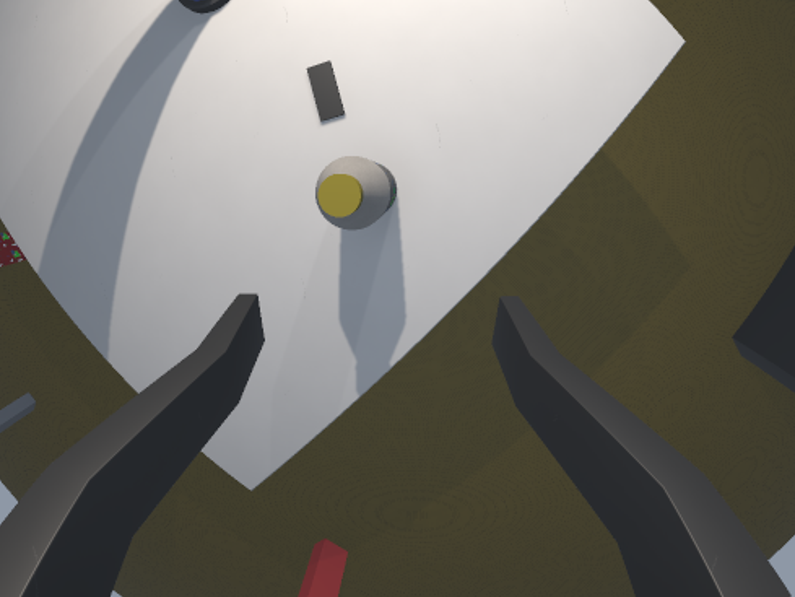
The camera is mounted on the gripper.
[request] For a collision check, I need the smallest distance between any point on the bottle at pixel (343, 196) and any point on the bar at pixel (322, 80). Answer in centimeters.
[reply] About 5.7 cm
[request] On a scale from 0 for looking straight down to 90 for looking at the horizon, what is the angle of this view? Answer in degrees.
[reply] About 17°
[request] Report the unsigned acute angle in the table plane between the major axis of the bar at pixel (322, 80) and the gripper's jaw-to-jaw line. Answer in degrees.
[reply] About 75°
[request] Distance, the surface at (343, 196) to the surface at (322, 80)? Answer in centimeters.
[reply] About 20.7 cm
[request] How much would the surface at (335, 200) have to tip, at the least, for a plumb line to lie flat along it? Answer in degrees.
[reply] About 90°
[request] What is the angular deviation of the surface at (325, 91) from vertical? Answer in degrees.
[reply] About 90°
